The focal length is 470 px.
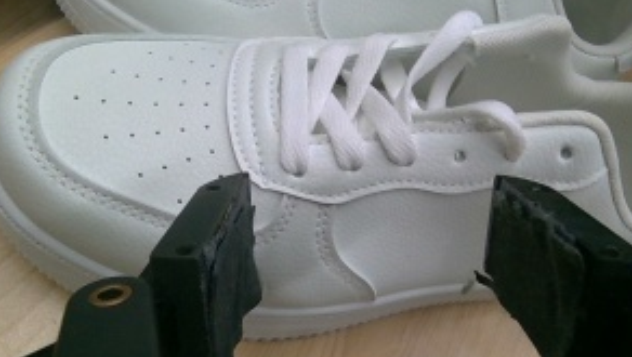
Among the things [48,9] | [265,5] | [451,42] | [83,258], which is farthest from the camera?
[48,9]

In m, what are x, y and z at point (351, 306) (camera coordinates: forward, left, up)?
(0.161, -0.012, -0.044)

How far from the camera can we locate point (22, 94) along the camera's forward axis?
139 millimetres

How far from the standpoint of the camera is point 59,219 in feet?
0.439

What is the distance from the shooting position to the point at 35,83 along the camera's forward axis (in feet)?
0.464

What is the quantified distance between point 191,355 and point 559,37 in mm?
157

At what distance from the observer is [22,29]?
210 millimetres

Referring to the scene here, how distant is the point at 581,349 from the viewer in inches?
2.89

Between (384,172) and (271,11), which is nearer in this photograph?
(384,172)

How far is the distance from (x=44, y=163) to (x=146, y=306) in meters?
0.086

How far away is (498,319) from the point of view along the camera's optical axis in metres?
0.218

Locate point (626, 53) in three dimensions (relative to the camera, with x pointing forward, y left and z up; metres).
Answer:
(0.214, -0.142, 0.057)

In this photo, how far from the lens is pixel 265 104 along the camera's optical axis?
14.7 centimetres

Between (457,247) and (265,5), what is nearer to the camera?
(457,247)

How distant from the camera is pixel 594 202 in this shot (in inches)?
5.96

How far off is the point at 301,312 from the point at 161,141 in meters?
0.071

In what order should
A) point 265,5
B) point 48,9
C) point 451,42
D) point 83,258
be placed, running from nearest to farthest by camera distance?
point 83,258, point 451,42, point 265,5, point 48,9

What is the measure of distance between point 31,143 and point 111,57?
0.037 metres

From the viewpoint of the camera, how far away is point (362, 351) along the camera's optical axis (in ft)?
0.617

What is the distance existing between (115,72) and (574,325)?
0.140 m

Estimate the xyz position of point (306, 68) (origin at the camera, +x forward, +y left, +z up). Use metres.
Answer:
(0.153, 0.003, 0.035)

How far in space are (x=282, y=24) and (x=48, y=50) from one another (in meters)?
0.086

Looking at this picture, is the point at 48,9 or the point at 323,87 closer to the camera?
the point at 323,87
